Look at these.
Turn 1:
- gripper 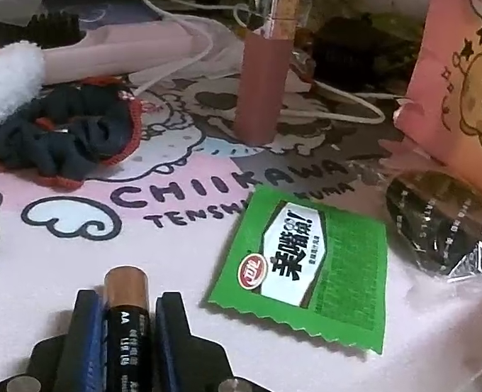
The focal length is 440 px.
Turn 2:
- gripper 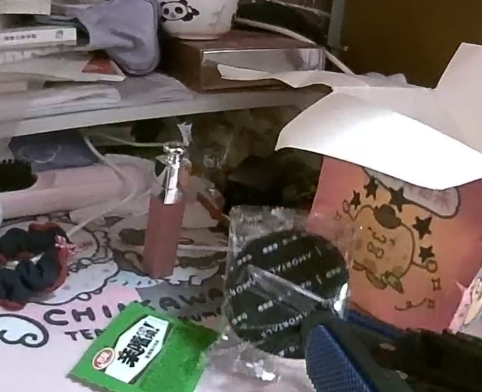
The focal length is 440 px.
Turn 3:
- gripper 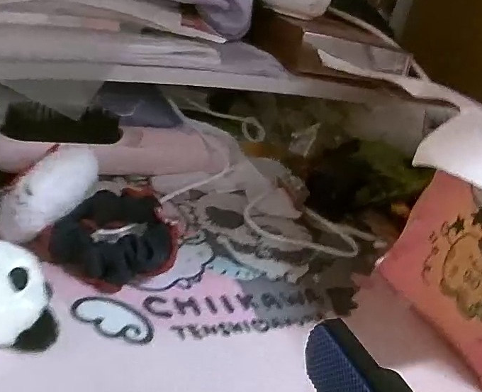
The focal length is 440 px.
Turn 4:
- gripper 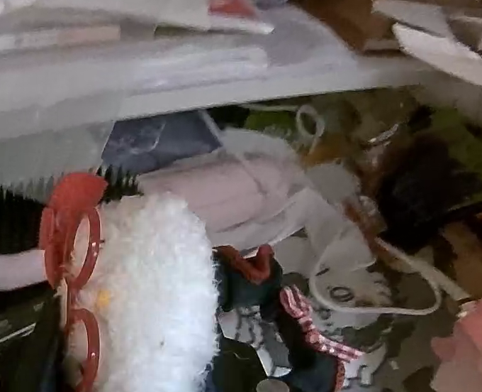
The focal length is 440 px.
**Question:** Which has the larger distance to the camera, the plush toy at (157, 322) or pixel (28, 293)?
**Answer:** Pixel (28, 293).

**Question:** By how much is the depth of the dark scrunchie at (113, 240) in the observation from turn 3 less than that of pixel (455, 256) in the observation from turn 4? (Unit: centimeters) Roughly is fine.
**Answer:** 10 cm.

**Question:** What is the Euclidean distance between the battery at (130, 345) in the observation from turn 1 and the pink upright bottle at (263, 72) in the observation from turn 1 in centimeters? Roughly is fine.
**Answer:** 15 cm.

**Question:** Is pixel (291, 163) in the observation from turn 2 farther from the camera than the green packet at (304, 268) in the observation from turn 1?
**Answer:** Yes.

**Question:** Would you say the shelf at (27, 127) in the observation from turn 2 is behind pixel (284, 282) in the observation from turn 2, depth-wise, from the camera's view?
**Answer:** Yes.

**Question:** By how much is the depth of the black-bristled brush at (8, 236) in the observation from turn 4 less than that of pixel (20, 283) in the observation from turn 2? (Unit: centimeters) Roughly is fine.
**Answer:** 5 cm.

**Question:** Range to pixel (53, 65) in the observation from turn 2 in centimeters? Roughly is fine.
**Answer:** 37 cm.

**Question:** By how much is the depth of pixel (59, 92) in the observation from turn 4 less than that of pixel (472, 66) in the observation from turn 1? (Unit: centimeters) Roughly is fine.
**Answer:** 3 cm.

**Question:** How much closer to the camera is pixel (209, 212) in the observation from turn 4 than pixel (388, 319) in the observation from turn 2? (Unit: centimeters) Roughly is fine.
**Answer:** 5 cm.

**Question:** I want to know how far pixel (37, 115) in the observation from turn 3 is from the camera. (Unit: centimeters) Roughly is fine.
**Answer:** 25 cm.

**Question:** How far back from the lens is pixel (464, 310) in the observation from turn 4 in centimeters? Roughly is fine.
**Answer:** 26 cm.

